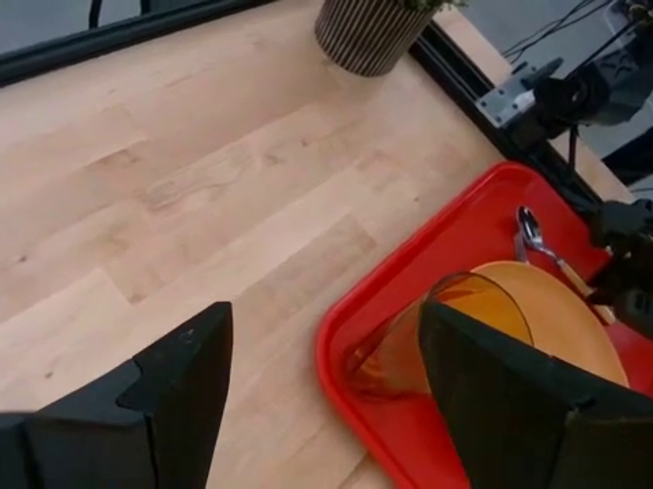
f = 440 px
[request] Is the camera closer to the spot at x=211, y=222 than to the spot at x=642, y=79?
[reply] yes
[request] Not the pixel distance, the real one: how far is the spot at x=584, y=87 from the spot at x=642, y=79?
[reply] 55 millimetres
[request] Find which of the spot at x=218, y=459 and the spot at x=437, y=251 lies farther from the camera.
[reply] the spot at x=437, y=251
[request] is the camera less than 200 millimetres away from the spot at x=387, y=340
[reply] no
